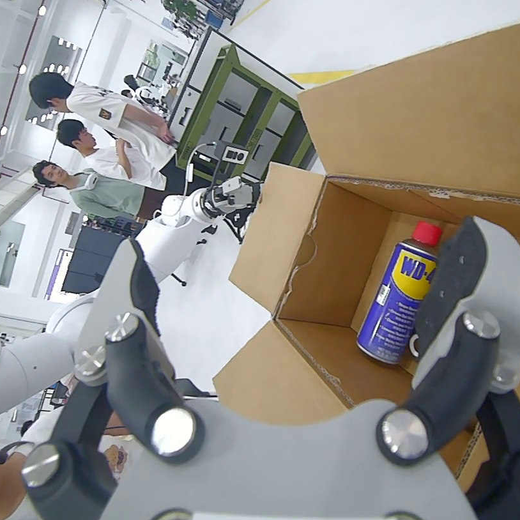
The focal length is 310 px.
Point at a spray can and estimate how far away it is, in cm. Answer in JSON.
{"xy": [388, 327], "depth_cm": 39.2}
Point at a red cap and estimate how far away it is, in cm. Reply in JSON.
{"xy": [425, 234], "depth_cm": 39.5}
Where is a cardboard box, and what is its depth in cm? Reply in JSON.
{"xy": [450, 133], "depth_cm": 23.0}
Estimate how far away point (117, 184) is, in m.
2.19
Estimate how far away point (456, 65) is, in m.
0.19
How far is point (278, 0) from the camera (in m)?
3.69
